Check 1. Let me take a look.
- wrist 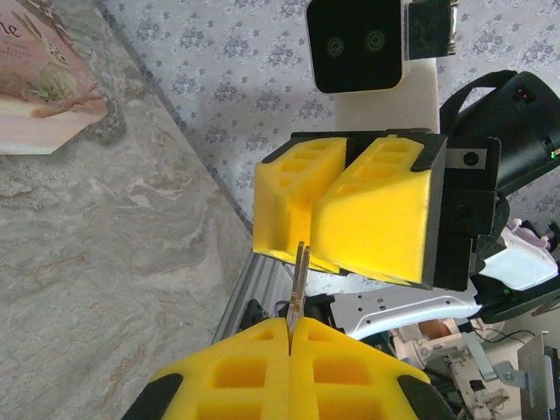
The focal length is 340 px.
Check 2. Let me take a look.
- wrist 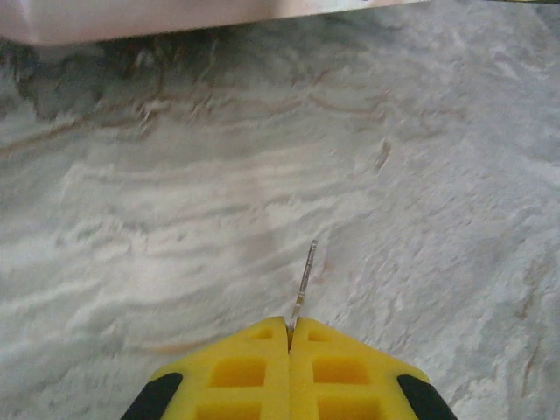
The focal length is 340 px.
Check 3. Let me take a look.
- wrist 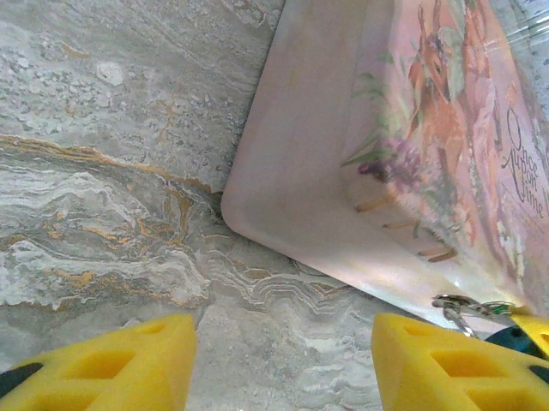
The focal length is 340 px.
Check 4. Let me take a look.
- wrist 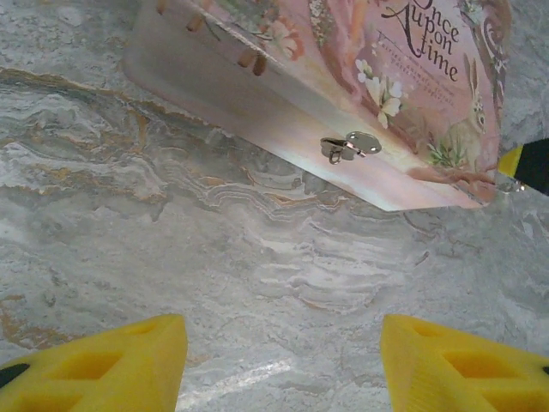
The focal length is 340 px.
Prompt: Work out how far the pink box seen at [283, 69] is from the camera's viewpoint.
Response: 14.3 cm

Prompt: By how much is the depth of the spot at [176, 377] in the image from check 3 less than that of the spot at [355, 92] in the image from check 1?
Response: 8.8 cm

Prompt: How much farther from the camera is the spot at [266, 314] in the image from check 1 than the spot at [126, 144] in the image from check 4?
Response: 41.1 cm

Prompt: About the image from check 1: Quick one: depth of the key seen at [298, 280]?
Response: 9.0 cm

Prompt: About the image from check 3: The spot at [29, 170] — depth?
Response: 11.8 cm

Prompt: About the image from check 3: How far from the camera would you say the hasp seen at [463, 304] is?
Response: 15.8 cm

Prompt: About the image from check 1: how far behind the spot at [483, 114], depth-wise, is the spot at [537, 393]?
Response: 42.0 cm

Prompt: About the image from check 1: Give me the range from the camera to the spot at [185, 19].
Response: 64.4 cm

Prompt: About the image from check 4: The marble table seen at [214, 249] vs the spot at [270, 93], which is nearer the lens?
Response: the spot at [270, 93]

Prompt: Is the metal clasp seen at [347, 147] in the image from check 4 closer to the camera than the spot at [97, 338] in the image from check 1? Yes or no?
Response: yes

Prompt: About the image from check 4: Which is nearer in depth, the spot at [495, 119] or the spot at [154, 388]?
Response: the spot at [154, 388]

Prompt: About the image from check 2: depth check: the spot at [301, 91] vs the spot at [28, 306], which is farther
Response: the spot at [301, 91]

